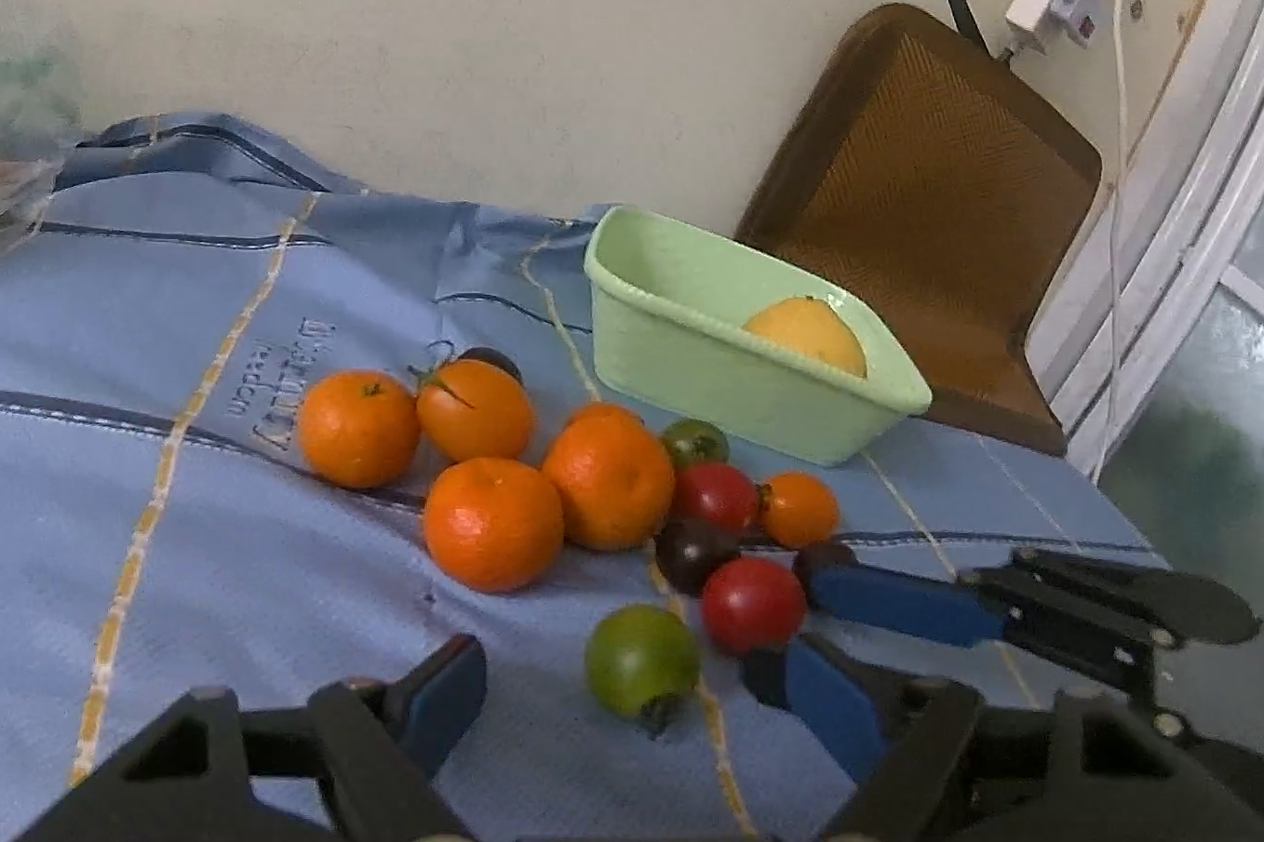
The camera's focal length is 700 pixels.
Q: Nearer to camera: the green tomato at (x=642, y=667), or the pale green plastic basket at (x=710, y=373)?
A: The green tomato
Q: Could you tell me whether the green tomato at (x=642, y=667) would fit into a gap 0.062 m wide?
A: Yep
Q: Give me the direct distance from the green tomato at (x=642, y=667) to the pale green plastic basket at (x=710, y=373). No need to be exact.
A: 17 cm
